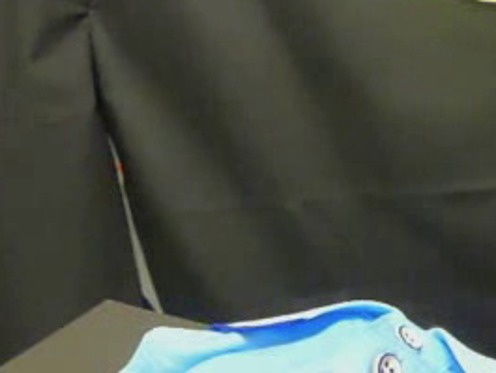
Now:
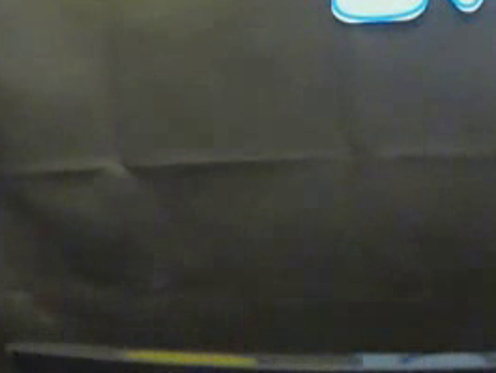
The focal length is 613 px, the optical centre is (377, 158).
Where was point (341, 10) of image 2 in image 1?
out of view
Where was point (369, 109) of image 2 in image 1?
out of view
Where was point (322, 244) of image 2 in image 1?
out of view
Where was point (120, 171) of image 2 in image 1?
out of view
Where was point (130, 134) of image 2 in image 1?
out of view
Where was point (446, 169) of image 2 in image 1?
out of view
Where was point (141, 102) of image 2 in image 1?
out of view
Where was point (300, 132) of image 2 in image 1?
out of view
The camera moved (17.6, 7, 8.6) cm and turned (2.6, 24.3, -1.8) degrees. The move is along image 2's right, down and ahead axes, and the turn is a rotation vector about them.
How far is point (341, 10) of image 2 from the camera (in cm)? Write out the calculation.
Same point in image 1: out of view, so can't triangulate
Depth by eye: about 68.7 cm
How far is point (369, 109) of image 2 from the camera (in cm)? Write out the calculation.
Same point in image 1: out of view, so can't triangulate
Depth by eye: about 70.9 cm
